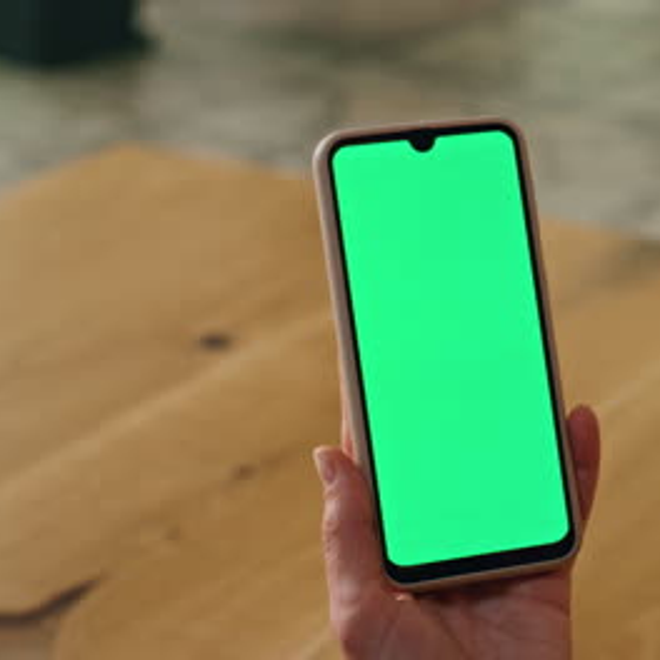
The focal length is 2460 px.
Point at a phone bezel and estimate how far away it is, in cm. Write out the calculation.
Position in the image: (356, 378)
Endpoints: (391, 128), (486, 578)
Span in the image = √((486 - 391)² + (578 - 128)²) = 460 px
Real span ≈ 15.8 cm
Distance = focal length · real span / span in the image = 2460 · 15.8 / 460 = 84.5 cm
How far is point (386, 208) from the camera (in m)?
0.873
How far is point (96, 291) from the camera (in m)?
1.085
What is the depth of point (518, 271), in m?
0.878
